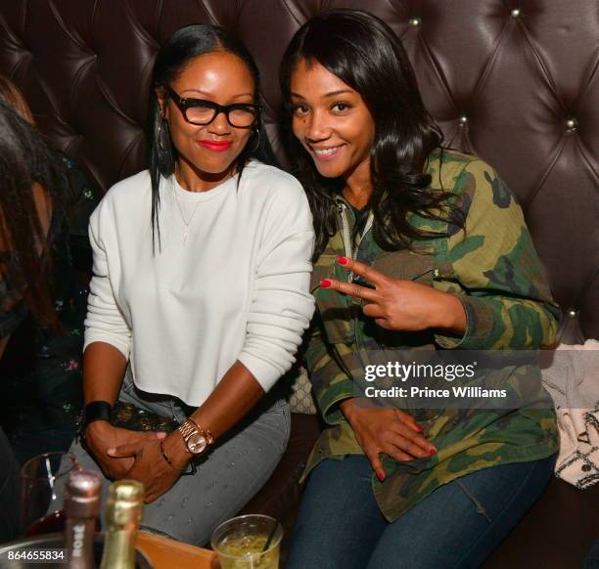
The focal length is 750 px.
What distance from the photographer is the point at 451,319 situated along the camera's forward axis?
139cm

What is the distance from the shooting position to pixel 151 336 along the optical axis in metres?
1.58

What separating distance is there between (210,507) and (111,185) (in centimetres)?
109

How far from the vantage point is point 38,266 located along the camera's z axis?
3.44 feet

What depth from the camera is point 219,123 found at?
1485 millimetres

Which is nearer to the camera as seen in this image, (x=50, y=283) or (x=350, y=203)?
(x=50, y=283)

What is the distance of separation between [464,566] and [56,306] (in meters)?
1.01

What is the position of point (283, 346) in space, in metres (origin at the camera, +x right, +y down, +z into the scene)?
(-0.03, 0.13, 1.51)

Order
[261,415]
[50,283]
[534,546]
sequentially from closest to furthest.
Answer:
1. [50,283]
2. [534,546]
3. [261,415]

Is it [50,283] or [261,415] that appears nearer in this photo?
[50,283]

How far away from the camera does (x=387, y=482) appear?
1462mm

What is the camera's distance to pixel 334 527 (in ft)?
4.53

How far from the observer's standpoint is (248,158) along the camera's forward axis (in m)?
1.66

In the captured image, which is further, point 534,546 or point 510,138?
point 510,138

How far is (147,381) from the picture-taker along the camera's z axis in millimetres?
1611

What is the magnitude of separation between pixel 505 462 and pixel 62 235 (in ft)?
3.24

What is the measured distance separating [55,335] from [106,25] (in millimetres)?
894

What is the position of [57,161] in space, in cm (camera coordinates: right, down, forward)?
(-38, -19, 117)

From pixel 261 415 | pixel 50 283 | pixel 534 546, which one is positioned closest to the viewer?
pixel 50 283

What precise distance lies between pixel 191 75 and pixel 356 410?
76cm

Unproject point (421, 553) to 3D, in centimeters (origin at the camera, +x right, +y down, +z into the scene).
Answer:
(21, 46, 129)

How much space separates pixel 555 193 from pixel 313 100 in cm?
62

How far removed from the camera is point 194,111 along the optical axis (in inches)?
58.4
